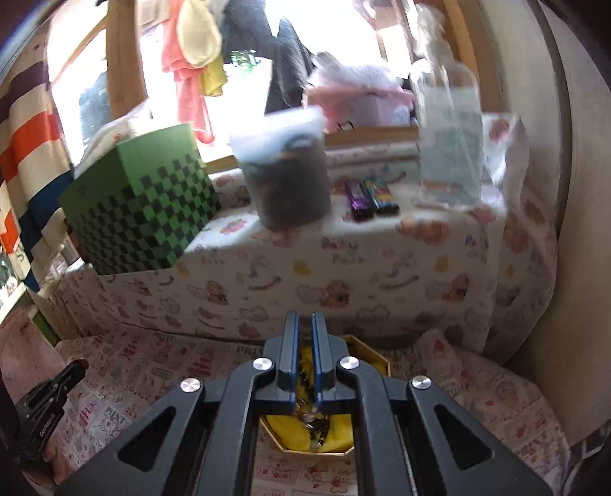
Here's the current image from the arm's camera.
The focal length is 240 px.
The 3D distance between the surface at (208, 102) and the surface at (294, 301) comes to 635 millimetres.
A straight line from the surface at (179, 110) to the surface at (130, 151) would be 517 millimetres long.
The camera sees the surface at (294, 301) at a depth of 240 millimetres.
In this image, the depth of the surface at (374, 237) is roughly 187 millimetres.
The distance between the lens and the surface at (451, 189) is 193 millimetres.
